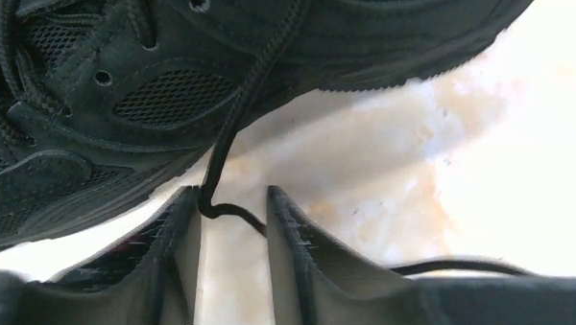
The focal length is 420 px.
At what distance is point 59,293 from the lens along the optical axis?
38 millimetres

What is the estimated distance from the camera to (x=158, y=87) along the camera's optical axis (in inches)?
3.83

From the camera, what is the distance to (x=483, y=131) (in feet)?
0.65

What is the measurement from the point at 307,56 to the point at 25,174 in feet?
0.27

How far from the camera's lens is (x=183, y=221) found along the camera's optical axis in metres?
0.11

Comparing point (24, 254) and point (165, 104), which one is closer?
point (165, 104)

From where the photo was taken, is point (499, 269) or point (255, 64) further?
point (499, 269)

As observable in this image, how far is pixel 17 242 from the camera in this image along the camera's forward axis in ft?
0.46

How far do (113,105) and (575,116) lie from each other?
0.668ft

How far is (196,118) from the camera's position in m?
0.11

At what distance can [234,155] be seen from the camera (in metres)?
0.18

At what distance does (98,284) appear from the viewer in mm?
66

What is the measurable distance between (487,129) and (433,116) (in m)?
0.03

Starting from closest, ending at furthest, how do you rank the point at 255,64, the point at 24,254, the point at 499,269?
the point at 255,64 < the point at 24,254 < the point at 499,269

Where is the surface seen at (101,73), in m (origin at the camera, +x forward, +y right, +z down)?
(0.093, -0.044, -0.021)

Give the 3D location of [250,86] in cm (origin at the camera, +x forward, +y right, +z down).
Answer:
(9.7, -0.9, -1.8)

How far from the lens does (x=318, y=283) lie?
72 mm

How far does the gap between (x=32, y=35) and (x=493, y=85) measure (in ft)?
0.62

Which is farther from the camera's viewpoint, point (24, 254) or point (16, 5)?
point (24, 254)

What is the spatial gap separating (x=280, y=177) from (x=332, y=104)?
0.04 m

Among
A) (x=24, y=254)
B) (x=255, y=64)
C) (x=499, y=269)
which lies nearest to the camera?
(x=255, y=64)

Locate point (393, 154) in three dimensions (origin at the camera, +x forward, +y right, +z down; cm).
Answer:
(19.1, 4.6, -0.4)

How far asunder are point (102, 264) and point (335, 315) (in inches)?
2.07
